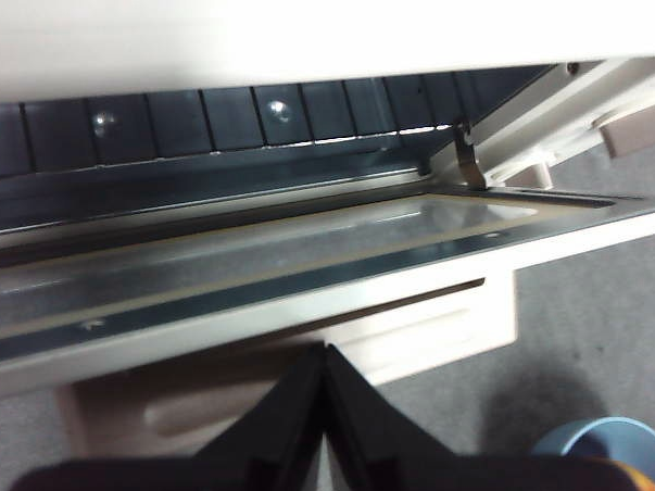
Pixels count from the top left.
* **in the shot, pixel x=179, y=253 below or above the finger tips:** Above.
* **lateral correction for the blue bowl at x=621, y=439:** Right.
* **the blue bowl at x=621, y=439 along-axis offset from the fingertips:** 5.8 inches.
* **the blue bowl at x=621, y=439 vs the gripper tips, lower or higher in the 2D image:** Lower.
